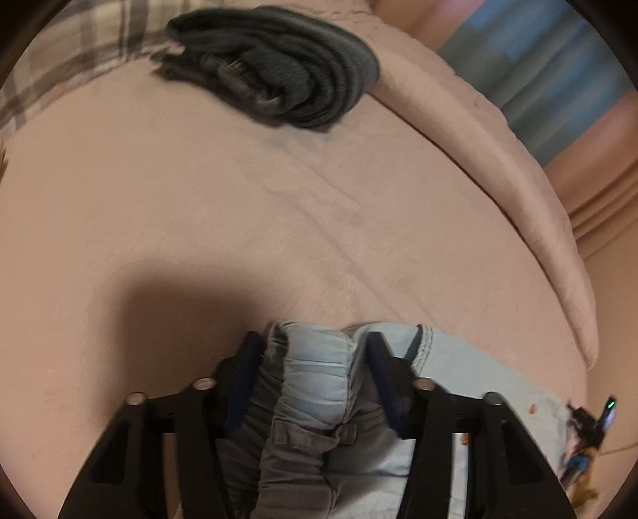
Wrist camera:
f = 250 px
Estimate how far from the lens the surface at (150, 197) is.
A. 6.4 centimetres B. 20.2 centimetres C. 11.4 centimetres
C.
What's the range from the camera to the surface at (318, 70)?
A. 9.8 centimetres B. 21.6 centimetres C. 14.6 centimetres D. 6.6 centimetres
C.
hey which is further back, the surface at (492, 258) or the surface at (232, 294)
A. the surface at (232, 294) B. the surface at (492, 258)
B.
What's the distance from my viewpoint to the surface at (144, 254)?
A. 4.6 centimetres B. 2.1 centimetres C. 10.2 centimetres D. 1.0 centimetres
C.
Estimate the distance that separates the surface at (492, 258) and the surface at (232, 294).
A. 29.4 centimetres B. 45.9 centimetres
A.
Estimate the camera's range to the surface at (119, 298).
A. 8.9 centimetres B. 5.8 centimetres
A.
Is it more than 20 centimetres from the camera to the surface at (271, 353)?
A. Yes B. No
B.
